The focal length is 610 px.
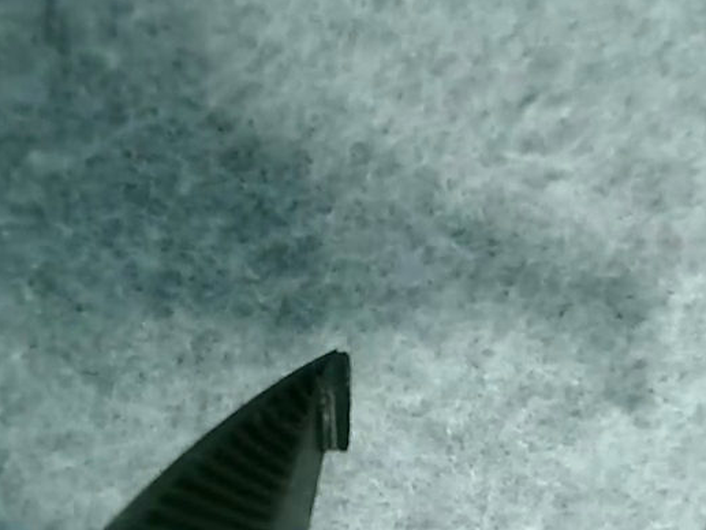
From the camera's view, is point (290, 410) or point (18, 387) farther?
point (18, 387)

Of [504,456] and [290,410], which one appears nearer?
[290,410]

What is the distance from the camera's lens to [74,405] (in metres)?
0.140

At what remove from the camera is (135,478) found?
0.471 ft

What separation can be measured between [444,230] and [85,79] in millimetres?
75

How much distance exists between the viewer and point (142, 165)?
0.412 ft

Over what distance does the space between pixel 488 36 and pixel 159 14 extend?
0.061 meters

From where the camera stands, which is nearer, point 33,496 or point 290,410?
point 290,410

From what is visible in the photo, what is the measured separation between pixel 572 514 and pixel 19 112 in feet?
0.478

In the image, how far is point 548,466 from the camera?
138 mm

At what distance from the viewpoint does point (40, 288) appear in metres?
0.134

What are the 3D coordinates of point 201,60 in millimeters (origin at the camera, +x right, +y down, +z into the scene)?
(-29, -39, 119)

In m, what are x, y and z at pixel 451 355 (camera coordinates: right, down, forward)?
(0.021, 0.020, 0.132)

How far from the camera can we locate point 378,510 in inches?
5.64

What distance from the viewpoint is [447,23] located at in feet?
0.374

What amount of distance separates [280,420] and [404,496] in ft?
0.177

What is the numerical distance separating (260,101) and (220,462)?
67 mm

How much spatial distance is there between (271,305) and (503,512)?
0.072 metres

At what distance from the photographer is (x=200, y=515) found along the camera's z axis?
0.083 meters

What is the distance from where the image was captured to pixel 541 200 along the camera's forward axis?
0.400 feet

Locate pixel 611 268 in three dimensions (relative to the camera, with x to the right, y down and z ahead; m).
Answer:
(0.054, 0.001, 0.125)
